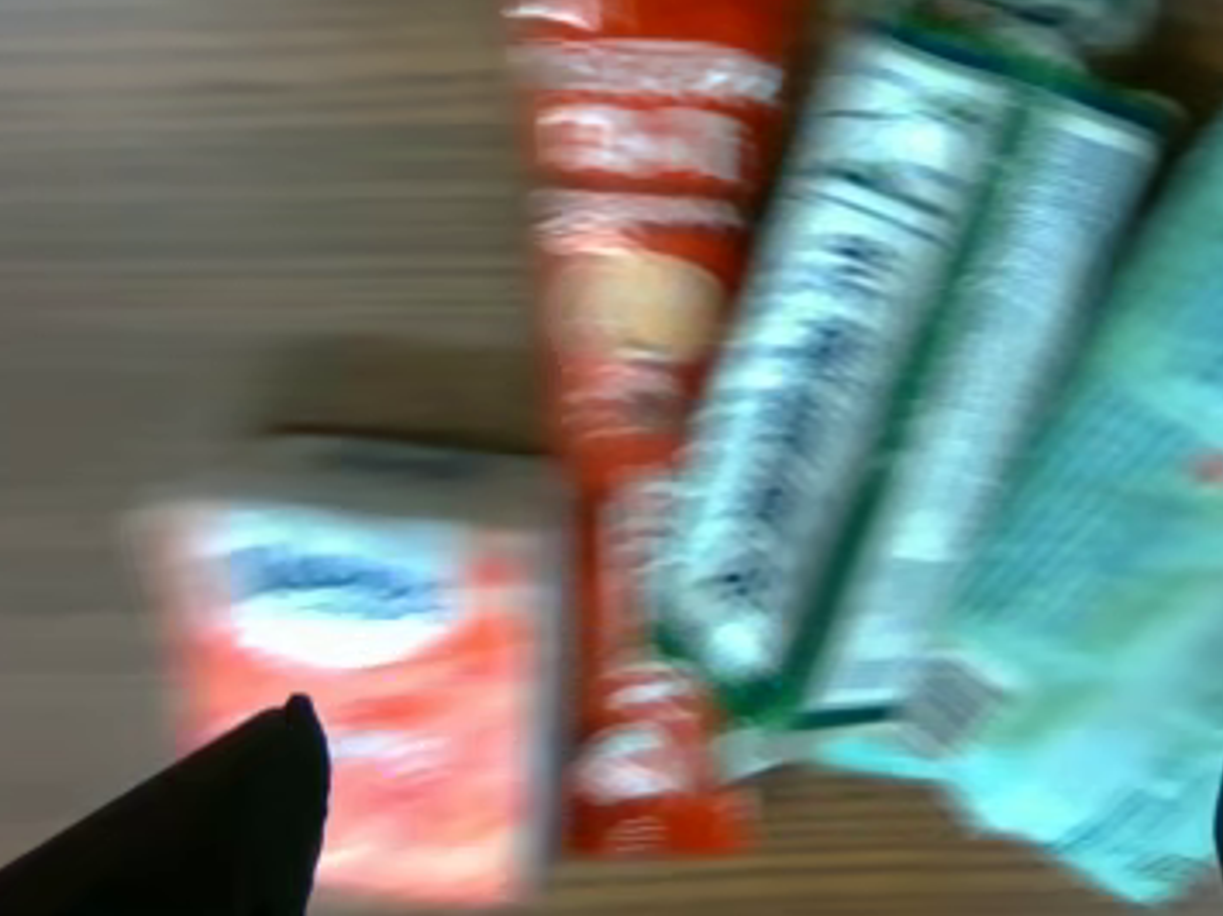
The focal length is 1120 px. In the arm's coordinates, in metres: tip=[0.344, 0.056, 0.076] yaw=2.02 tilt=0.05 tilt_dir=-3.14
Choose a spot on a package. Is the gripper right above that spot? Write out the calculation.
Package: at (349, 563)
Spot straight below the gripper: (762, 443)
Error right in the image ~ -0.060 m
Error up in the image ~ -0.020 m
Image right, in the arm's axes = (cos(yaw), sin(yaw)) = (cos(2.02), sin(2.02)) = (-0.434, 0.901)
Image up, in the arm's axes = (-sin(yaw), cos(yaw)) = (-0.901, -0.434)
Move = error right * image right + error up * image up = -0.060 * (-0.434, 0.901) + (-0.020) * (-0.901, -0.434) = (0.044, -0.045) m
Goal = tip + move = (0.344, 0.056) + (0.044, -0.045) = (0.388, 0.011) m
Length of the move = sqrt(0.044**2 + (-0.045)**2) = 0.063 m
Lined up (within 0.02 m)? 0.063 >= 0.02, so no
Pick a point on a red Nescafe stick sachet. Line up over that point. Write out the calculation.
Red Nescafe stick sachet: at (656, 15)
Spot straight below the gripper: (762, 443)
Error right in the image ~ -0.014 m
Error up in the image ~ 0.054 m
Image right, in the arm's axes = (cos(yaw), sin(yaw)) = (cos(2.02), sin(2.02)) = (-0.434, 0.901)
Image up, in the arm's axes = (-sin(yaw), cos(yaw)) = (-0.901, -0.434)
Move = error right * image right + error up * image up = -0.014 * (-0.434, 0.901) + 0.054 * (-0.901, -0.434) = (-0.043, -0.036) m
Goal = tip + move = (0.344, 0.056) + (-0.043, -0.036) = (0.301, 0.020) m
Length of the move = sqrt((-0.043)**2 + (-0.036)**2) = 0.056 m
Lined up already (within 0.02 m)? 0.056 >= 0.02, so no
